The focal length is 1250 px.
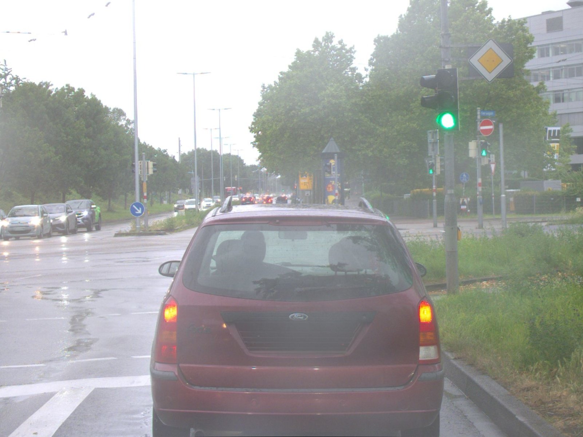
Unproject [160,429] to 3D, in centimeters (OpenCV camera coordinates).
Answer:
(-68, 108, 642)

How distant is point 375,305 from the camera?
6.44m

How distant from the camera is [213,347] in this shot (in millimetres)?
6432

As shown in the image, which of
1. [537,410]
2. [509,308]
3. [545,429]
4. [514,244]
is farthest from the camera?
[514,244]

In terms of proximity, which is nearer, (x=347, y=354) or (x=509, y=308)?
(x=347, y=354)

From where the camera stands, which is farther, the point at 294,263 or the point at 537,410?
the point at 537,410

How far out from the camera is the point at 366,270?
257 inches

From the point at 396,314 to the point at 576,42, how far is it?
1724mm

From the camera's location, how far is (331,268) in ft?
21.3

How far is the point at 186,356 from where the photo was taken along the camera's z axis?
6.49 m

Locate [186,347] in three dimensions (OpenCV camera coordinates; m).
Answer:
(-0.54, 0.66, 6.44)

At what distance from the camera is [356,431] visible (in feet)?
21.0

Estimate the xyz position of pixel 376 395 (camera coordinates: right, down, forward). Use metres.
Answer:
(0.44, 0.91, 6.44)

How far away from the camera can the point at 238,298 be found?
6.43 meters

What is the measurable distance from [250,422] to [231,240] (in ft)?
3.04

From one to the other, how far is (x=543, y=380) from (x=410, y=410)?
3.00 metres

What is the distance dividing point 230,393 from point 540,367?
3.72m

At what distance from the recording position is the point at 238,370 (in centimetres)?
642

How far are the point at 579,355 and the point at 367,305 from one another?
306 centimetres

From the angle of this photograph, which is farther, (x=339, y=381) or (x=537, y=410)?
(x=537, y=410)

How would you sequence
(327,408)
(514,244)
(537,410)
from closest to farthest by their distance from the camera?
(327,408), (537,410), (514,244)

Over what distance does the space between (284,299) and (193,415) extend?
0.75 metres

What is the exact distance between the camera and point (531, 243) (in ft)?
71.2
